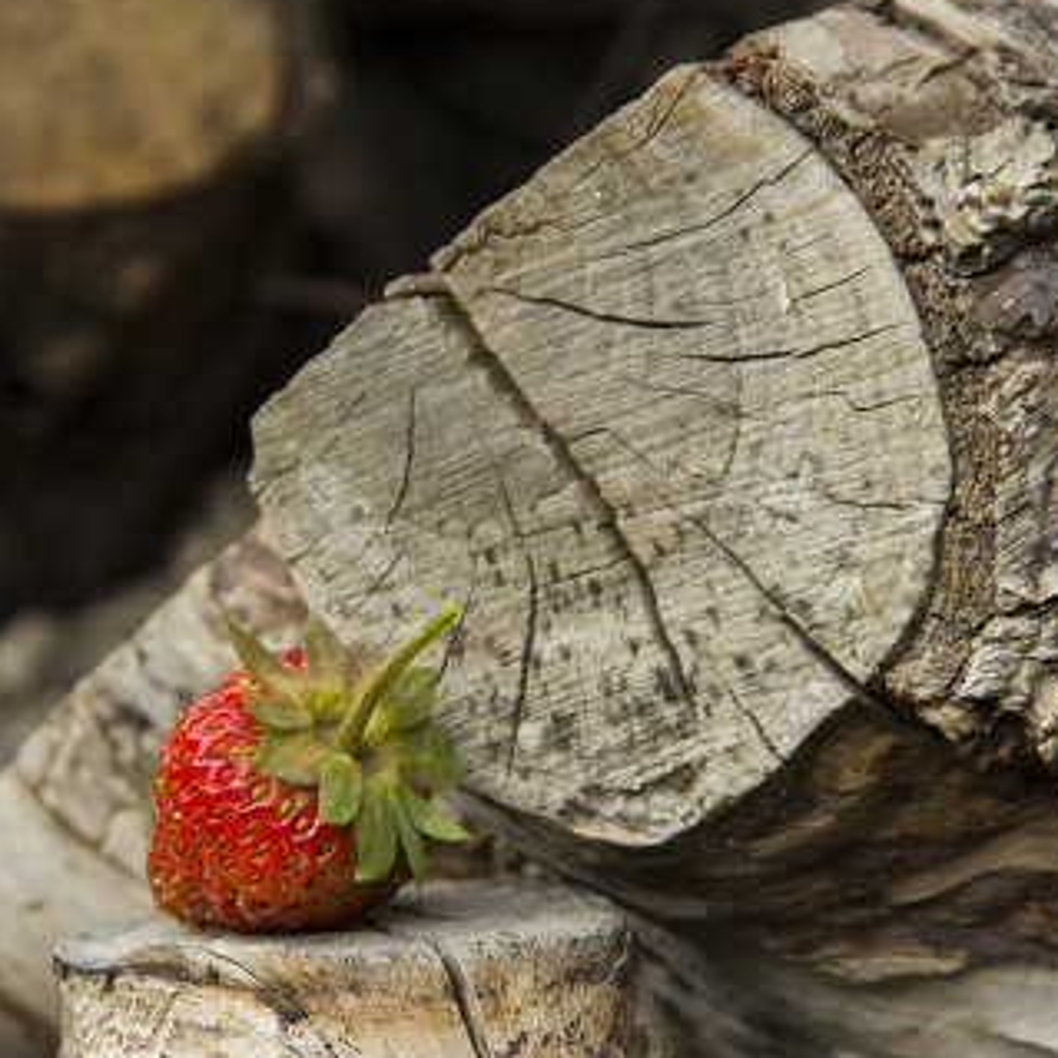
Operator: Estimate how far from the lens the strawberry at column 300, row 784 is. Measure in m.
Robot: Approx. 0.317 meters.
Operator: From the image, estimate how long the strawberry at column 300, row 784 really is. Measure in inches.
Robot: Approx. 1.5 inches.
